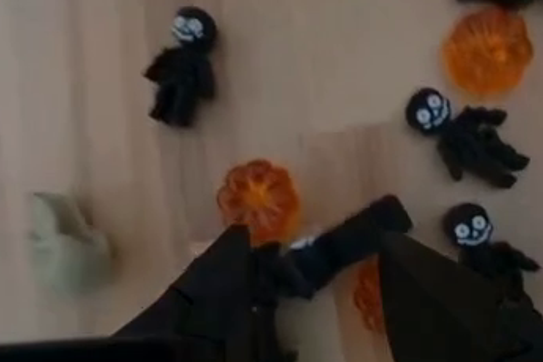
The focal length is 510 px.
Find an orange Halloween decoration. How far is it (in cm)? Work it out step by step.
Pixel: (488, 46)
Endpoints: (445, 67), (529, 39)
Span in the image = √((529 − 445)² + (67 − 39)²) = 89 px
Actual span ≈ 2.4 cm
Distance from the camera = focal length × actual span / span in the image = 510 × 2.4 / 89 = 13.8 cm
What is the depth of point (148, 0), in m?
0.163
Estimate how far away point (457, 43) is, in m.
0.144
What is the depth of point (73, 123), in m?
0.163
